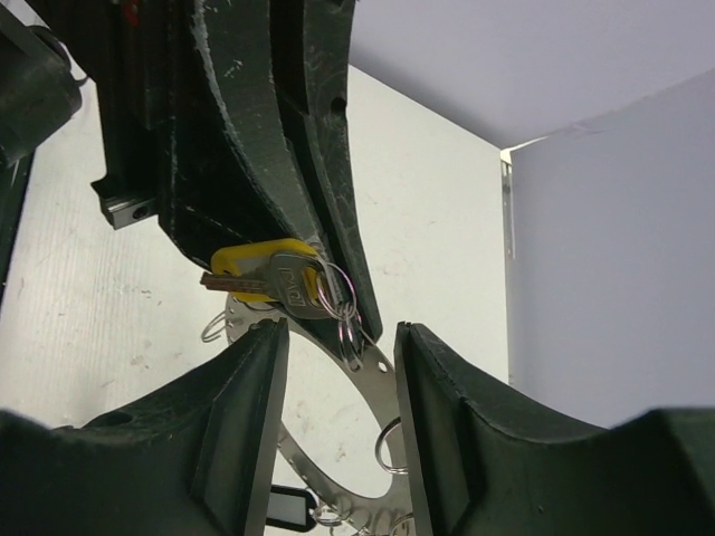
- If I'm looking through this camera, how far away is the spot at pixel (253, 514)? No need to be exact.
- Approx. 10 cm.
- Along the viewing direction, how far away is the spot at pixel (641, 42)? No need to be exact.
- Approx. 65 cm.
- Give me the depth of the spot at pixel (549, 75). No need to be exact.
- Approx. 72 cm.
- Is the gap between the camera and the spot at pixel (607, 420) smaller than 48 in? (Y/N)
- Y.
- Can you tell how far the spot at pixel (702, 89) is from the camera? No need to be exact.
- Approx. 70 cm.
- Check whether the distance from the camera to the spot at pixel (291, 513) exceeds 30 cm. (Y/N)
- N.
